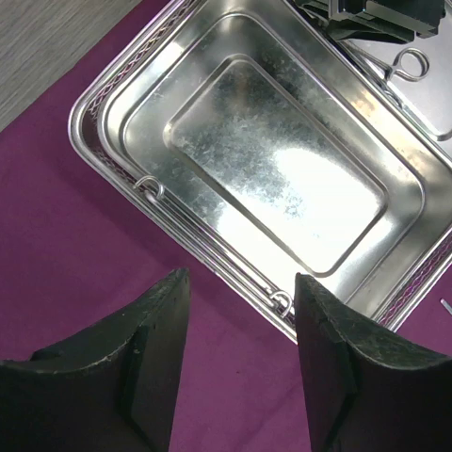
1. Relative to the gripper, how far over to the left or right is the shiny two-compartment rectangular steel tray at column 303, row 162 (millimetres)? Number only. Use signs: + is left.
-48
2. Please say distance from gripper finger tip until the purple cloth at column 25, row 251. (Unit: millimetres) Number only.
221
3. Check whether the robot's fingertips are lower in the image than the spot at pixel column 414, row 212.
yes
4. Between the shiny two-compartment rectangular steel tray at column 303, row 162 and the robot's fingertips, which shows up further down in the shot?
the robot's fingertips
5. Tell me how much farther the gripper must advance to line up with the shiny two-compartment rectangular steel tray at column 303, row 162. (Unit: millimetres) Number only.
166
